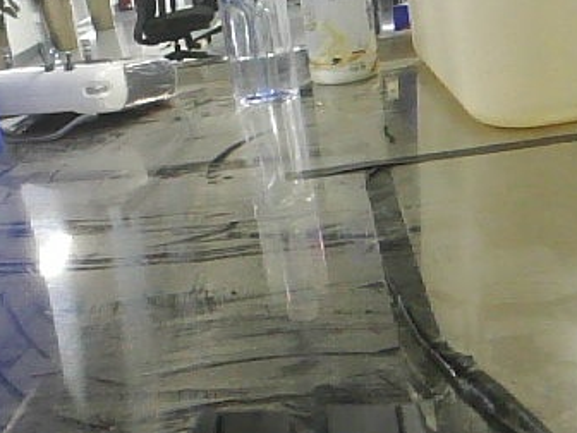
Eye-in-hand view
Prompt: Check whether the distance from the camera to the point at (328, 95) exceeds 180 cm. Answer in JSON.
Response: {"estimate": false}

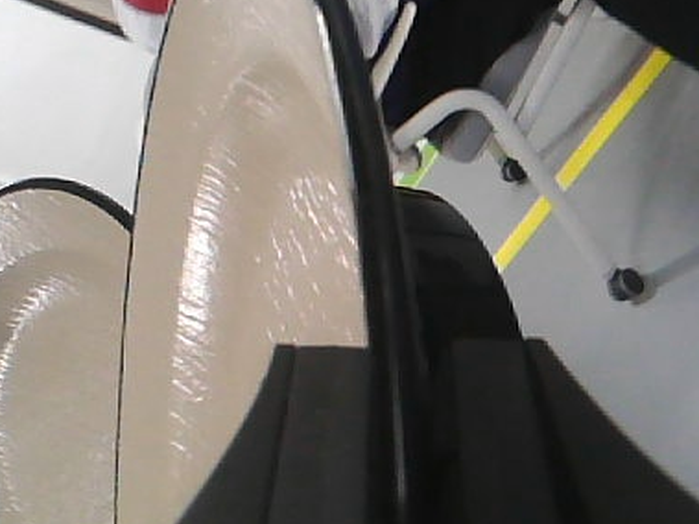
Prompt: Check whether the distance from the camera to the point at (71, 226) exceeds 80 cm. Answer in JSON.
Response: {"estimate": false}

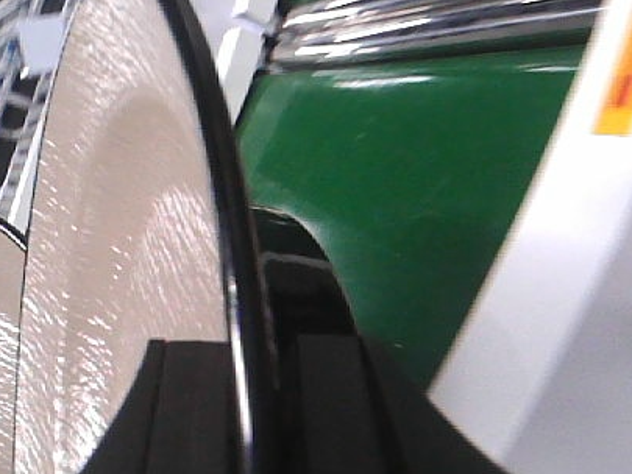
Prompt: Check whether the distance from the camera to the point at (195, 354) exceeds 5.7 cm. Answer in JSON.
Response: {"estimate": true}

